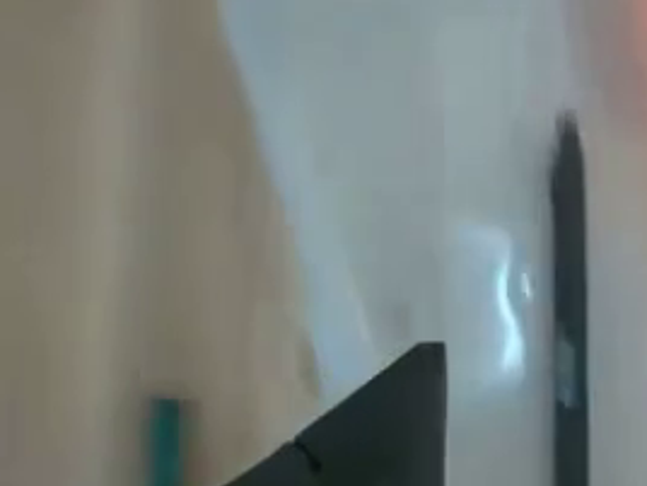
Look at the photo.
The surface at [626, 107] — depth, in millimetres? 241
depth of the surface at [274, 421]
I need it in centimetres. 21.4
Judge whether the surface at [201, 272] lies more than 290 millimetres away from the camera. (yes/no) no
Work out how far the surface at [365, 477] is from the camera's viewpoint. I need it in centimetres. 6.8
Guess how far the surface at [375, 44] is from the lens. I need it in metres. 0.239
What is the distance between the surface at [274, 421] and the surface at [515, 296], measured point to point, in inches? 3.0
